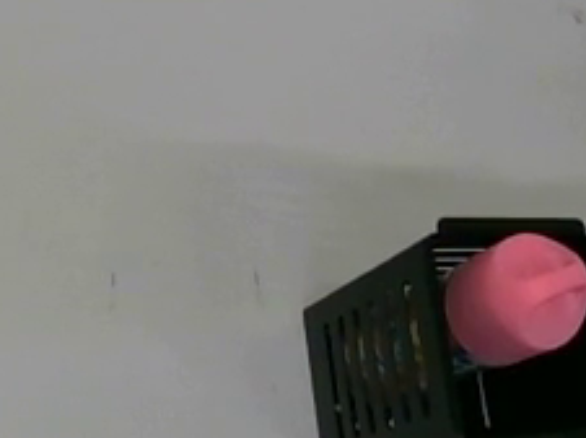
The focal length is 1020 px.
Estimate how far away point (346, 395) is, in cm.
41.4
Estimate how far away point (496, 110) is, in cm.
52.3
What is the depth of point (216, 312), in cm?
43.0
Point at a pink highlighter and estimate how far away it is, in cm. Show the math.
Location: (519, 301)
Endpoints: (500, 242), (537, 353)
Size in the image = √((537 - 500)² + (353 - 242)²) = 117 px
Actual size ≈ 4.0 cm
Depth = focal length · actual size / size in the image = 1020 · 4.0 / 117 = 34.9 cm
